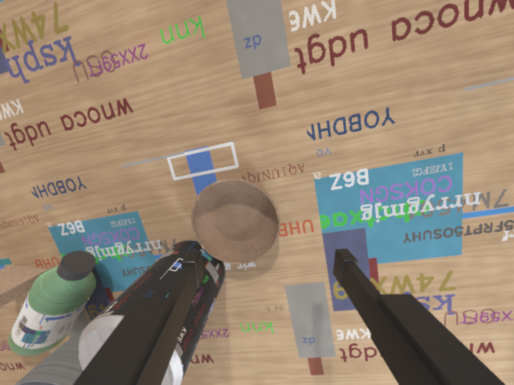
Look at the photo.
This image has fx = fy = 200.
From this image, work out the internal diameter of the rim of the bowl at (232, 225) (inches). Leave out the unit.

3

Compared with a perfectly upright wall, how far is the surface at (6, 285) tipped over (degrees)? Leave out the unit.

0

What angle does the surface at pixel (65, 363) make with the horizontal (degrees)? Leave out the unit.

87

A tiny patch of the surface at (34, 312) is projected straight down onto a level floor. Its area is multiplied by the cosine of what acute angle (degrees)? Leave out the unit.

1

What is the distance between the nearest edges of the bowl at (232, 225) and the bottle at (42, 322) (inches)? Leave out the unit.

5

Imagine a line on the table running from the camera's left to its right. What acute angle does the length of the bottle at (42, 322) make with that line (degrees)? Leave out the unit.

53

